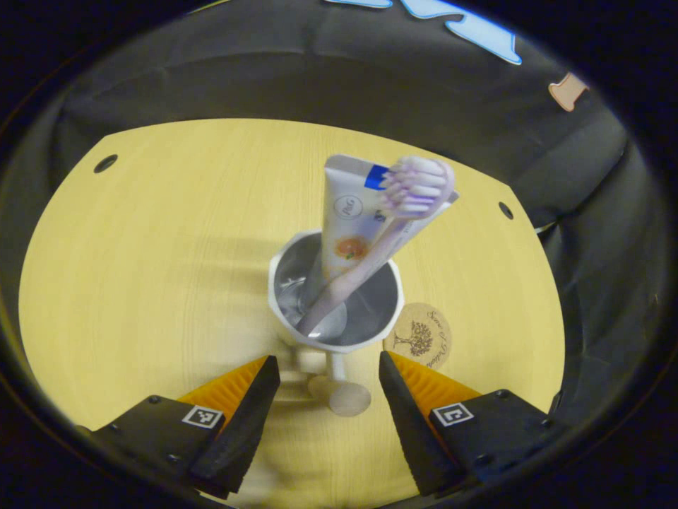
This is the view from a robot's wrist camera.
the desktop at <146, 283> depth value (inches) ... 7
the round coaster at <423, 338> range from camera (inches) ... 10
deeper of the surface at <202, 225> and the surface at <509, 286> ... surface at <509, 286>
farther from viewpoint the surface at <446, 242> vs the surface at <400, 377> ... surface at <446, 242>
